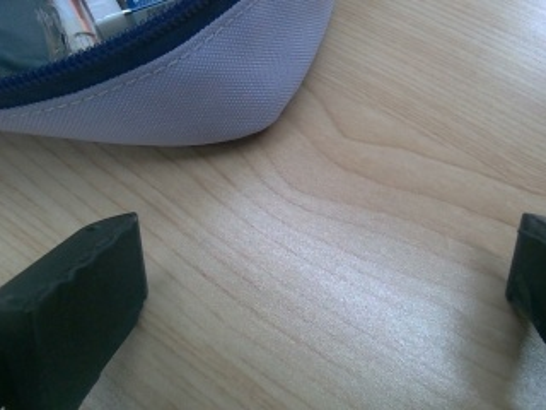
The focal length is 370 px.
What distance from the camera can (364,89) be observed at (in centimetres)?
12.5

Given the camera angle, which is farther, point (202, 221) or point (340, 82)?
point (340, 82)

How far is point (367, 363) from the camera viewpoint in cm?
8.8

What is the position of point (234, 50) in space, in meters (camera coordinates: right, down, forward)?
(-0.009, -0.038, 0.091)

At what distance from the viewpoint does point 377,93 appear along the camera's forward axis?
124 mm

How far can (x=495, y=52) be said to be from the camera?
13.0 cm

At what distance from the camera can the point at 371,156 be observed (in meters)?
0.113

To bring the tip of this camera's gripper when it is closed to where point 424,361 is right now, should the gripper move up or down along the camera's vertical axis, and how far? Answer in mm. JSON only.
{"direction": "down", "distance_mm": 31}

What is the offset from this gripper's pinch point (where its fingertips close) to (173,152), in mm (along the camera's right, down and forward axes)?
(-46, -23, 6)

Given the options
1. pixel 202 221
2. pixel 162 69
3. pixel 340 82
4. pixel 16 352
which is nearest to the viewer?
pixel 16 352

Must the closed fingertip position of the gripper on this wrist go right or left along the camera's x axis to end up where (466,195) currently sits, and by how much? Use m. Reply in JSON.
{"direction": "right", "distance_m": 0.042}

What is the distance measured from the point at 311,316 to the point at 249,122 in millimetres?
56

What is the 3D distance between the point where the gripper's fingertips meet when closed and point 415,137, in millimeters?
41

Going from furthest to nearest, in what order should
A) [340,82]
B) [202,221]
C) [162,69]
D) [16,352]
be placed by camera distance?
[340,82] → [202,221] → [162,69] → [16,352]

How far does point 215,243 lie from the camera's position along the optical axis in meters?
0.103

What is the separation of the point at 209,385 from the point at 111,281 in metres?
0.037

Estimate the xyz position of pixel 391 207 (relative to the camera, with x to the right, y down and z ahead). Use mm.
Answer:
(34, 1, 105)

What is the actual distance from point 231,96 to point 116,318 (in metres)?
0.059

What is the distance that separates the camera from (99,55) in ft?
0.266

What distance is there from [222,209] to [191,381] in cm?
4.5

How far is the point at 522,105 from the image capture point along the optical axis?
11.9cm

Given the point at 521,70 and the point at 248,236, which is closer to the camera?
the point at 248,236

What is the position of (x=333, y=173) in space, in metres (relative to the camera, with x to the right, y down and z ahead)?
(0.018, -0.009, 0.111)

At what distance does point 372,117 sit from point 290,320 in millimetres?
70

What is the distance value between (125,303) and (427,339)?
70 mm

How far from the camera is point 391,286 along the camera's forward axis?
95 mm
